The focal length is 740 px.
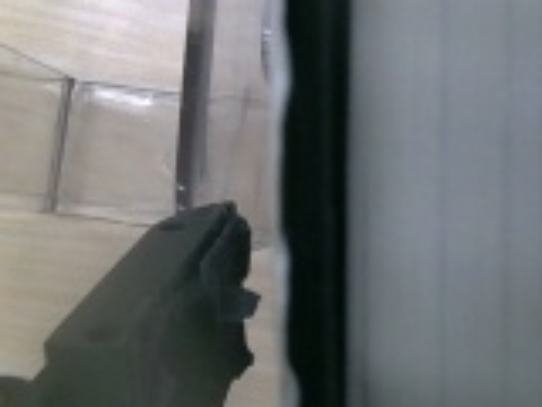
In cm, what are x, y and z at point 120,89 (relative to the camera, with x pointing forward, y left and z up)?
(26.5, 5.0, 3.9)

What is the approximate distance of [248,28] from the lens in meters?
0.26

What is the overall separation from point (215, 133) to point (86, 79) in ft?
0.16

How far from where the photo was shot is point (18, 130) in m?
0.27

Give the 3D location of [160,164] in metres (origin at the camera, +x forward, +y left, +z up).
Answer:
(0.262, 0.036, 0.013)

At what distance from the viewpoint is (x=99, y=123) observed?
267 millimetres

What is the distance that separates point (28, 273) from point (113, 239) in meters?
0.03

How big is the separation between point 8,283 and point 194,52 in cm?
10.2

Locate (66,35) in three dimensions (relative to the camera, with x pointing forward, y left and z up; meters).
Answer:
(0.269, 0.068, 0.058)

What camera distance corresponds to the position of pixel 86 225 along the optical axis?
0.27 metres

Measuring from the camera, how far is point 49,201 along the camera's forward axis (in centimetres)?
27.1

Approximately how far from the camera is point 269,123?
0.25 meters

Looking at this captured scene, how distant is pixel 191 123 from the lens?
26.0 cm

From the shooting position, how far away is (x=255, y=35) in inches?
10.05

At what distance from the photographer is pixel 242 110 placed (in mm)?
256
